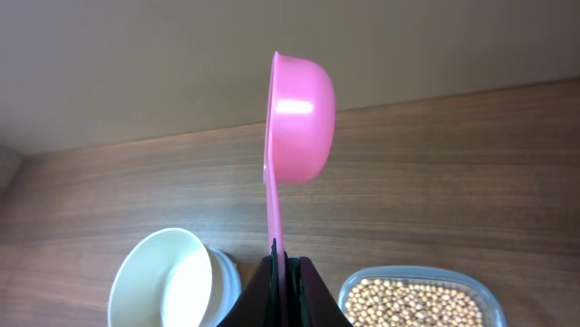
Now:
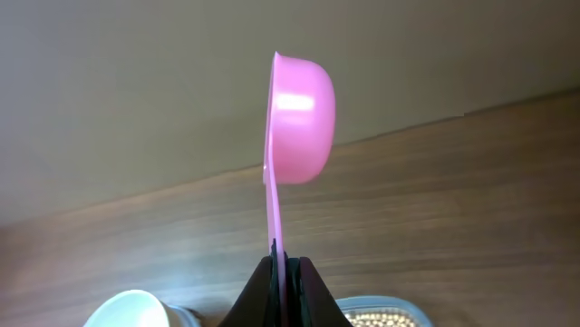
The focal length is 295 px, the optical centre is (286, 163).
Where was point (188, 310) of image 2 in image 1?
[225, 254]
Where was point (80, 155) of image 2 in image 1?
[126, 87]
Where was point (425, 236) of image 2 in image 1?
[493, 213]
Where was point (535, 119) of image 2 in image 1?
out of view
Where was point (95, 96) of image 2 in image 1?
[147, 21]
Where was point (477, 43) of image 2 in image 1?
out of view
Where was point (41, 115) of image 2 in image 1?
[90, 38]
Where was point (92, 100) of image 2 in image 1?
[143, 25]
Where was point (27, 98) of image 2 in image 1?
[77, 17]
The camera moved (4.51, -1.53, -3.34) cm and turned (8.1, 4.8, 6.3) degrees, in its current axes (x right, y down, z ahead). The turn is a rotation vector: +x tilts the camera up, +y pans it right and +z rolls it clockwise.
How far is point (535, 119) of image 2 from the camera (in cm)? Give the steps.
Match in image 1: out of view, so can't triangulate
Depth ≈ 45.8 cm
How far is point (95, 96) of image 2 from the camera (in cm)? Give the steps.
Match in image 1: (147, 21)
Lens distortion: small
With the camera's turn undone = (147, 21) rotated by (-8.1, -4.8, -6.3) degrees = (111, 81)
Parallax in x = 111 − 95 = 16 px
Pixels from centre = 111 − 286 = -175 px
Depth = (focal length × move right − pixels from centre × move ahead) ÷ parallax = (295 × 4.51 − (-175) × (-3.34)) ÷ 16 = (1330.45 − 584.5) ÷ 16 = 745.95 ÷ 16 = 46.6 cm
